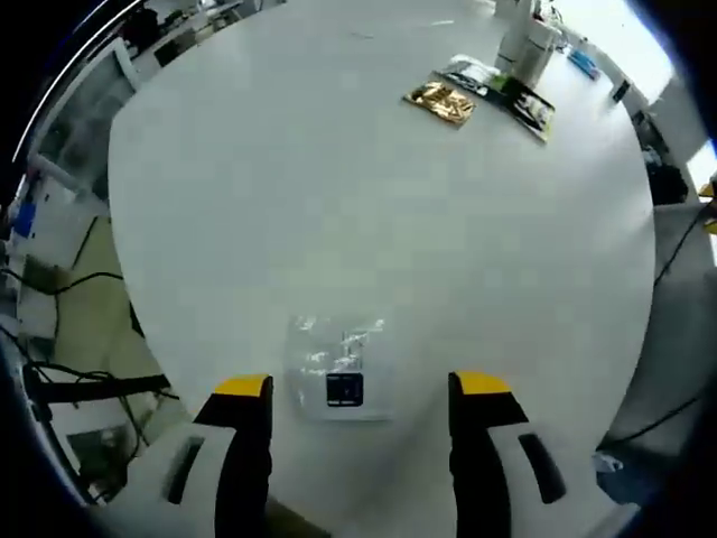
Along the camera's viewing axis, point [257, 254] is 0.15 m out.
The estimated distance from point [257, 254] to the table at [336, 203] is 0.07 m.
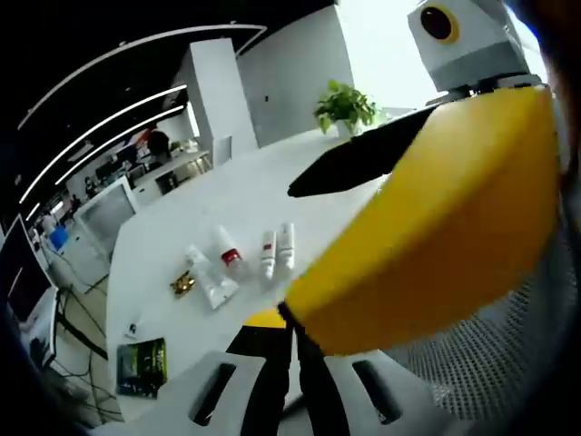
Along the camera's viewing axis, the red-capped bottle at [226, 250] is 0.35 m out.
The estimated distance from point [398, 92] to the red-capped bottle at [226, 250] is 2.42 m.
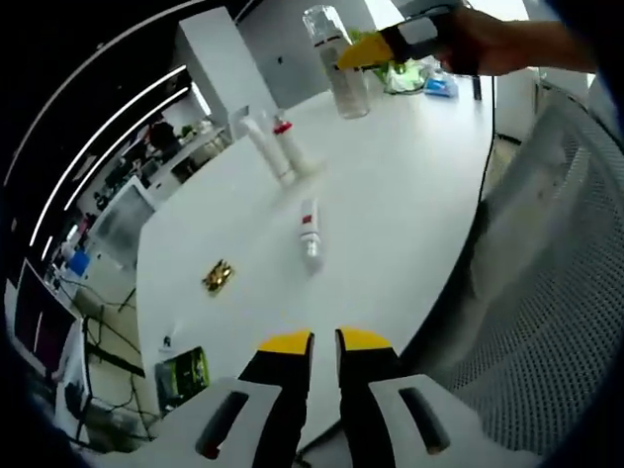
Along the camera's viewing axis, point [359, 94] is 0.15 m out.
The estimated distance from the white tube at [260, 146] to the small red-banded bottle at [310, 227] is 0.21 m.
